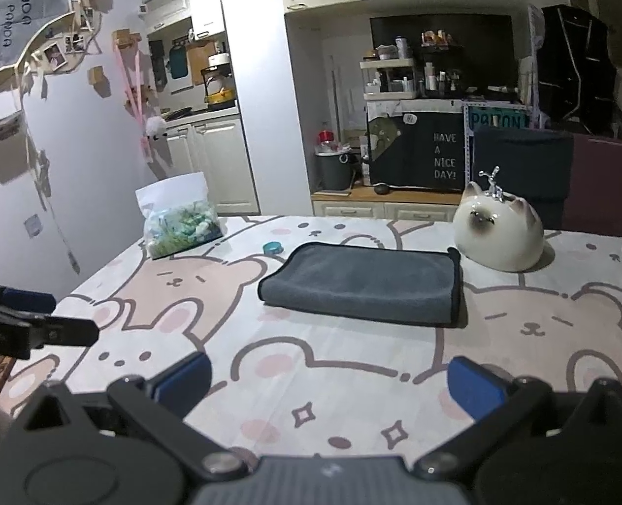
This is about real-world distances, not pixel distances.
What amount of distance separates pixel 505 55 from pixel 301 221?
6.717ft

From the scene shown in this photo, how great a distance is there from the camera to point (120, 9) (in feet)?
3.250

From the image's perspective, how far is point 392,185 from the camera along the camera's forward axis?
2.339 m

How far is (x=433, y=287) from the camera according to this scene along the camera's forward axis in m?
0.523

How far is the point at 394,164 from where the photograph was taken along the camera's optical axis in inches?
89.21

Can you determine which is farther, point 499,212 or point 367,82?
point 367,82

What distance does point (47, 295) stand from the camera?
0.271 m

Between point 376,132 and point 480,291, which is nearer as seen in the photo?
point 480,291

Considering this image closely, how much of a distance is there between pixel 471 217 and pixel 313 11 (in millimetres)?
1994

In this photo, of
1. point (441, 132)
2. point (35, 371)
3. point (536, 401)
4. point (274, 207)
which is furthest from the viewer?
point (274, 207)

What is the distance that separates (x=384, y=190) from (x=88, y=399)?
2.351m

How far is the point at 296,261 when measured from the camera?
655mm

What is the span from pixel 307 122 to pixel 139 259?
1827mm

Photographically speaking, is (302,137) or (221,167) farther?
(221,167)

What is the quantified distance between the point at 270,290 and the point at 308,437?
0.841 feet

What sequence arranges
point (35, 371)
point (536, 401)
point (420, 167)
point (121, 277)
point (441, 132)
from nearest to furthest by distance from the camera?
point (536, 401)
point (35, 371)
point (121, 277)
point (441, 132)
point (420, 167)

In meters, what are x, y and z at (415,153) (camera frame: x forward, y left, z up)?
(2.170, -0.645, 0.624)

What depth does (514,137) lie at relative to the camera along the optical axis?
3.575 feet

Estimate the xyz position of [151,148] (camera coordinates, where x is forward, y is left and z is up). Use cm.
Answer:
(125.7, 60.2, 39.8)

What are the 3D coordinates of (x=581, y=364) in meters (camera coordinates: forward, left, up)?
(0.345, -0.332, -0.135)

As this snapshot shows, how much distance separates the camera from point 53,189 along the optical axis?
913 millimetres

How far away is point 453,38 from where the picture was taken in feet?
6.382

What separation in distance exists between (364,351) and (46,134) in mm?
1084
